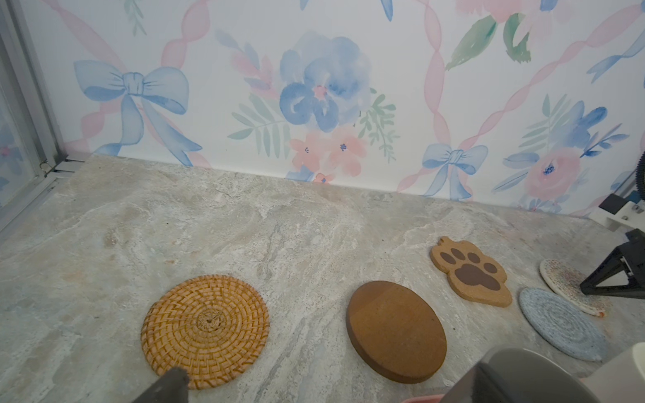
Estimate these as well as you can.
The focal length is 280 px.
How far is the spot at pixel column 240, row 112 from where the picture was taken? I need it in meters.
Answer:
0.460m
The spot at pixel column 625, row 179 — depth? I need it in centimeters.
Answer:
69.6cm
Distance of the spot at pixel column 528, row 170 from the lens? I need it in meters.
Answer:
0.629m
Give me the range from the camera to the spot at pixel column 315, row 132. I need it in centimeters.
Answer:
49.8cm
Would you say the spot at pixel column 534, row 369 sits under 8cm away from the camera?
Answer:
nope
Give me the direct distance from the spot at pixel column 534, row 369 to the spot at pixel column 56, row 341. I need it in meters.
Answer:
0.350m
